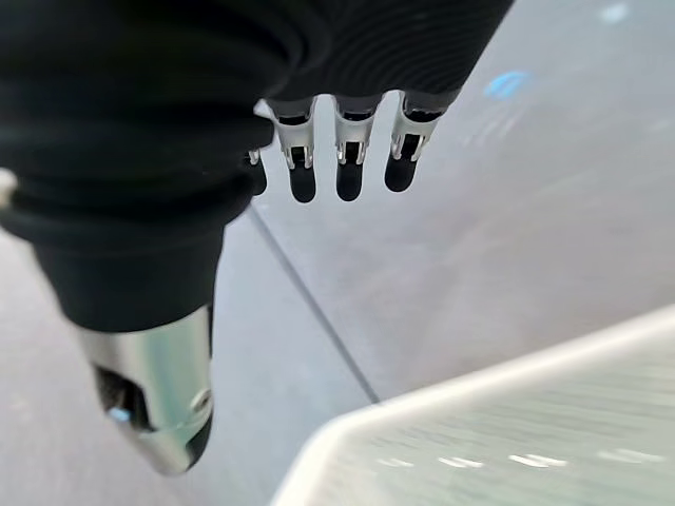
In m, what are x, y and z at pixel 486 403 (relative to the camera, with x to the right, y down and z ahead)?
(0.111, 0.091, 0.227)

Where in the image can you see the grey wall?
(474,210)

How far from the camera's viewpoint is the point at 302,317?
0.487 m

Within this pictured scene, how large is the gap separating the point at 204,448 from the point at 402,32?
5.12 inches

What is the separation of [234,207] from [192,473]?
876 millimetres

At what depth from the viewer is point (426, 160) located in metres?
0.342

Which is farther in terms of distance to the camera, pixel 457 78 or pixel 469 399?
pixel 469 399

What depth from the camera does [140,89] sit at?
0.146 feet

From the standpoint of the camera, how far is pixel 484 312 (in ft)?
1.151

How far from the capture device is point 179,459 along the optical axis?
0.342 feet

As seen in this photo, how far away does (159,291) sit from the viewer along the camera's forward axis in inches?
2.49

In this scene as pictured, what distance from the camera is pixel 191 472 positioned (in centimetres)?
75.1

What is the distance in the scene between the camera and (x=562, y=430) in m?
0.208

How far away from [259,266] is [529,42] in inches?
15.55

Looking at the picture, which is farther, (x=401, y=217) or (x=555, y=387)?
(x=401, y=217)

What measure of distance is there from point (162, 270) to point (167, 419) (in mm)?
51

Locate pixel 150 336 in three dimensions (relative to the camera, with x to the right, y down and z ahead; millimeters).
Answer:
(-35, 14, 68)

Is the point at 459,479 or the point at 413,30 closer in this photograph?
the point at 413,30
